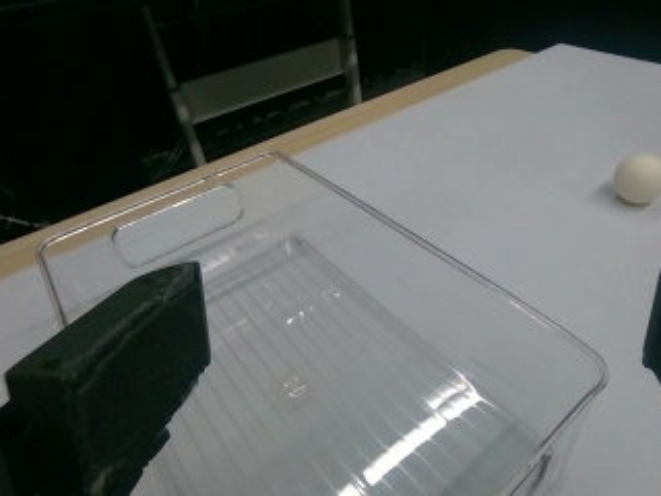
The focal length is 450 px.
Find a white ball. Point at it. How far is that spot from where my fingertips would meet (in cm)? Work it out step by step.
Where the fingertips would meet: pixel (424, 278), depth ≈ 11.4 cm
White ball: pixel (643, 170), depth ≈ 35.1 cm
Ahead = object depth - fingertip depth = 35.1 - 11.4 = 23.7 cm
Right of the fingertips ≈ 19.3 cm
Down from the fingertips ≈ -6.9 cm
Total distance = √(ahead² + right² + down²) = √(23.7² + 19.3² + (-6.9)²) = 31.3 cm
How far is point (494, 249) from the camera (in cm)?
34.9
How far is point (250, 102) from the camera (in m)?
1.95
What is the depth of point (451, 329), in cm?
27.2
